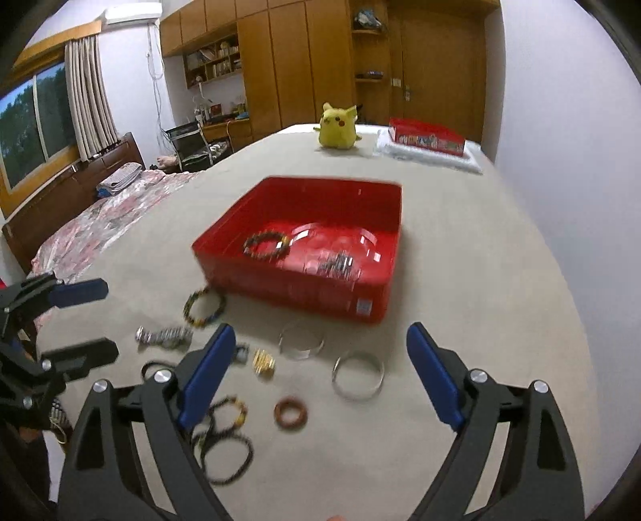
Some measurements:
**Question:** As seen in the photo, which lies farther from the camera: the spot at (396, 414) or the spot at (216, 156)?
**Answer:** spot at (216, 156)

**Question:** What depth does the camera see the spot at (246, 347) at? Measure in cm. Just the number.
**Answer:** 24.2

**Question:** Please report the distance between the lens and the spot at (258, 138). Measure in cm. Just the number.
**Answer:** 231.8

